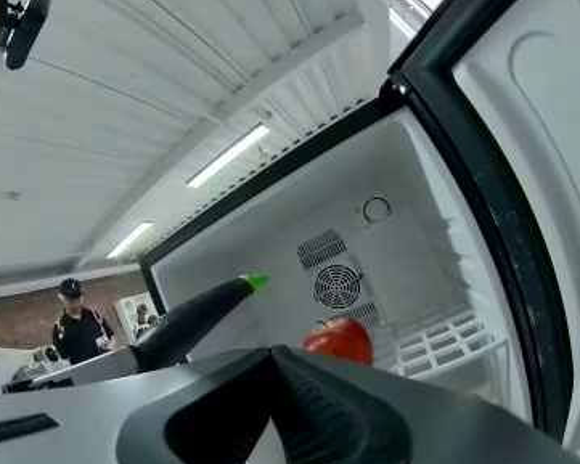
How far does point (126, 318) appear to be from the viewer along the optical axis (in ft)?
12.760

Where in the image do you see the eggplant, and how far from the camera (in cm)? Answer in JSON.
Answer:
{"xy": [200, 312], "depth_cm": 21.4}

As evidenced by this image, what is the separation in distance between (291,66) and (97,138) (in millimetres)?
1917

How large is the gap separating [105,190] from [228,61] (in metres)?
2.075

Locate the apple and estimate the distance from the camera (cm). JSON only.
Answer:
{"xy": [339, 341], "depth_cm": 25.0}

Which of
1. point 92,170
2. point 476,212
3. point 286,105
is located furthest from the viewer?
point 286,105

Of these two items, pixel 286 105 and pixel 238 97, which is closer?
pixel 238 97

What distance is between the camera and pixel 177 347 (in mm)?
191

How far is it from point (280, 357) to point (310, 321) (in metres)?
0.371

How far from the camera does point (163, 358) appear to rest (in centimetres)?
18.0

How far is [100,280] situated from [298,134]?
4414 millimetres

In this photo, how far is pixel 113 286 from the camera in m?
3.936

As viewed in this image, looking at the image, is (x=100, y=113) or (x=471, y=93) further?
(x=100, y=113)

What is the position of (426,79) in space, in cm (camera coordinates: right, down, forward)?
(9.6, -10.5, 14.0)

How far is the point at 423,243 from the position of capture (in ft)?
1.231

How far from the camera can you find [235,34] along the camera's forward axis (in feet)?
5.073

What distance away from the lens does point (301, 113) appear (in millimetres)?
3047

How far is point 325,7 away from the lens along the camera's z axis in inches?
63.59

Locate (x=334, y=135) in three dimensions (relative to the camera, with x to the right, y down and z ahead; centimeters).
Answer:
(4.4, -9.2, 22.1)
